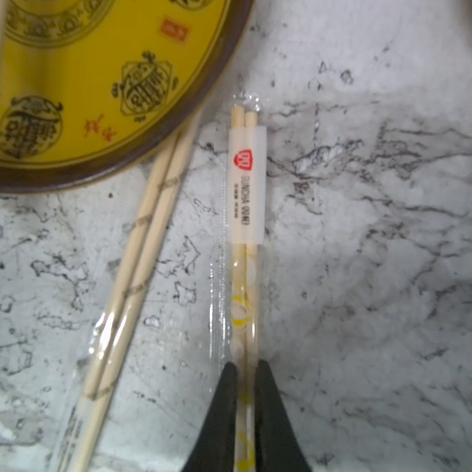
Is the yellow plate seen at (111, 67) left or right of the gripper, and by how much? A rough figure will do.
Answer:
Left by 5 cm
Please estimate how far the yellow plate seen at (111, 67) lies ahead of the gripper tips along its pointing axis. A rough figure will do.
Answer:
5 cm
Up or down from the gripper's aim in the wrist cam: how far to the yellow plate seen at (111, 67)? A rough figure will do.
Answer:
Up by 9 cm
